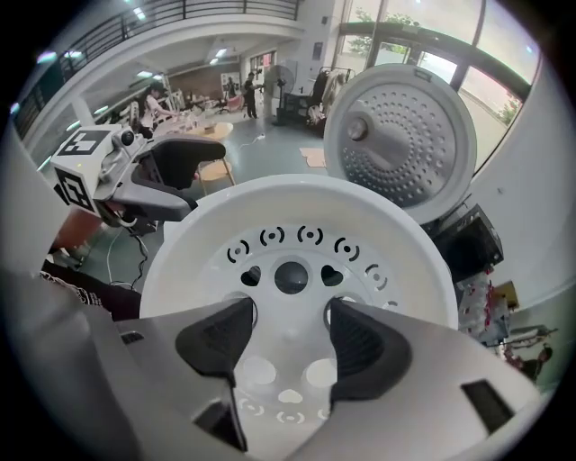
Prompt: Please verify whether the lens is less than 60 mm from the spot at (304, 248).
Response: no

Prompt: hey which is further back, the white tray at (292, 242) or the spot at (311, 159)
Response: the spot at (311, 159)

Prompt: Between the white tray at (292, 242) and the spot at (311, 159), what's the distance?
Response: 2387 mm

